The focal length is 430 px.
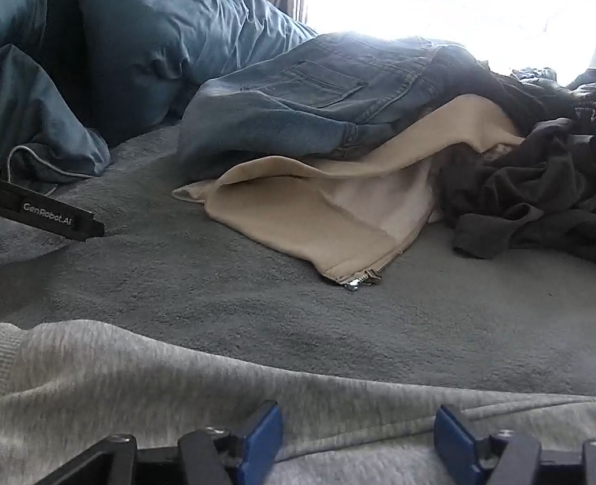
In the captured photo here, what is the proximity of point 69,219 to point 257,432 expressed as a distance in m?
0.202

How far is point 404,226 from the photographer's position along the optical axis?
368mm

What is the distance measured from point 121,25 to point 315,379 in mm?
492

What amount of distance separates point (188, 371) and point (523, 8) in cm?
309.6

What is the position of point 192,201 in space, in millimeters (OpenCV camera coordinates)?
(-91, -36, 365)

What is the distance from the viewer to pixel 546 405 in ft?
0.442

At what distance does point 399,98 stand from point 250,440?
400 millimetres

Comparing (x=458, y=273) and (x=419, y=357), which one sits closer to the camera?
(x=419, y=357)

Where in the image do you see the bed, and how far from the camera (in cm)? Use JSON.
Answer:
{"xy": [497, 316], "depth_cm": 26.5}

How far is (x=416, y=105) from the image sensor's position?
0.428m

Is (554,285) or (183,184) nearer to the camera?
(554,285)

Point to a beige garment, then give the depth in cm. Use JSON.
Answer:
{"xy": [355, 199], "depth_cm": 37.4}

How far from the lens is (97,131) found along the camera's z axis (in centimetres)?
50.9

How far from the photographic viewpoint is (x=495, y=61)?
8.065 feet

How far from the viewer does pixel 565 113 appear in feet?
1.414

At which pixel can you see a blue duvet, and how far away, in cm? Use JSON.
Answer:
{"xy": [111, 30], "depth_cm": 44.5}

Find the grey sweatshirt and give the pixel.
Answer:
(81, 379)

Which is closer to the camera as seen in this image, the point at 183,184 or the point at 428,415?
the point at 428,415

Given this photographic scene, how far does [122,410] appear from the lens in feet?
0.422

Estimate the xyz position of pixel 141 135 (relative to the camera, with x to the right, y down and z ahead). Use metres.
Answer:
(-0.215, -0.151, 0.552)

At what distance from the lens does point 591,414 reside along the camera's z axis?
0.127 meters
